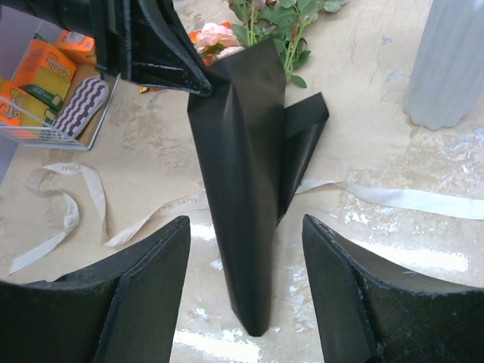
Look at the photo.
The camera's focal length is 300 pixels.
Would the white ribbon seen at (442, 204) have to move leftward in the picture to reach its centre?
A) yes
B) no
A)

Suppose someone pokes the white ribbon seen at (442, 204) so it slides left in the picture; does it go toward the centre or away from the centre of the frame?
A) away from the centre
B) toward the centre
B)

